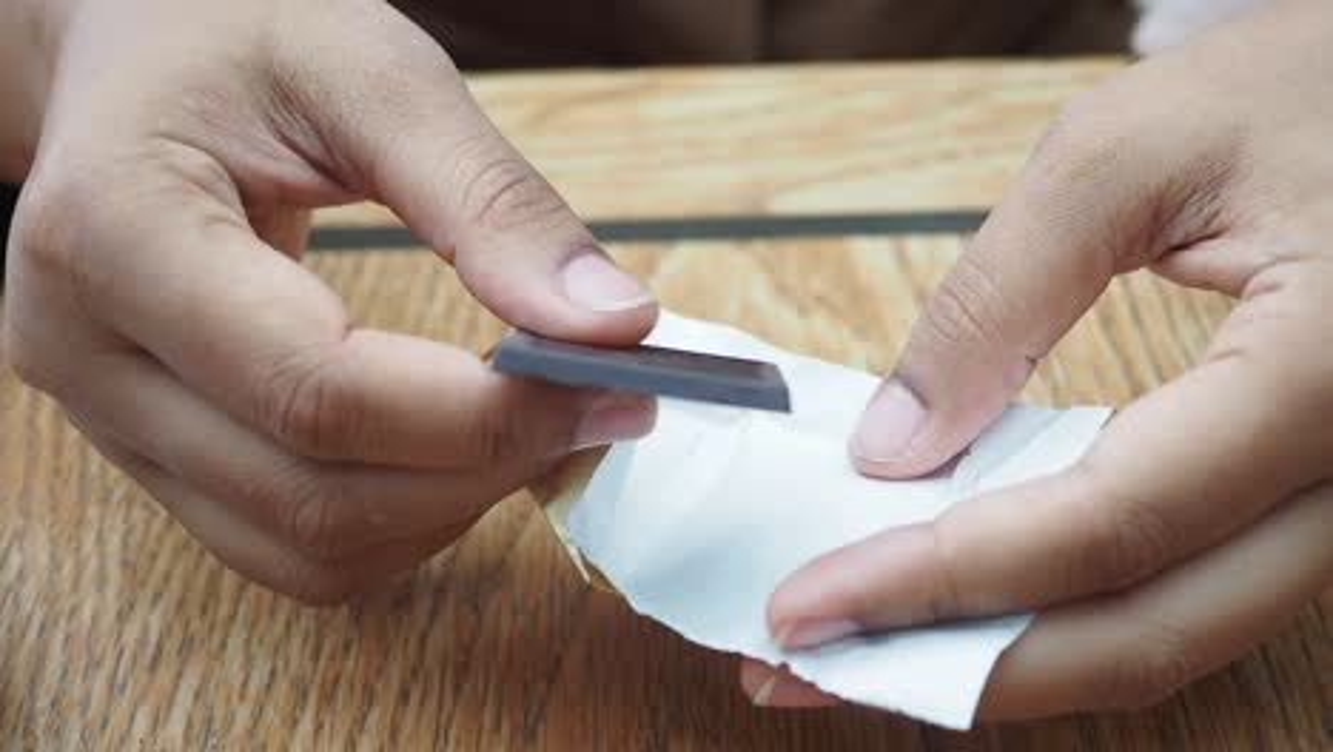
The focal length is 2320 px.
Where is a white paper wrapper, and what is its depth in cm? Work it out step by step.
Position in the image: (790, 514)
Edges: (551, 479), (1029, 616)
Size in pixels = sqrt((1029 - 551)**2 + (616 - 479)**2) = 497 px
Real size ~ 7.8 cm
Distance = focal length * real size / size in pixels = 2320 * 7.8 / 497 = 36.4 cm
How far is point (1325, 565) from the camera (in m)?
0.351
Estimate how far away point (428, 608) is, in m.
0.391
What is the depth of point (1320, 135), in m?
0.372
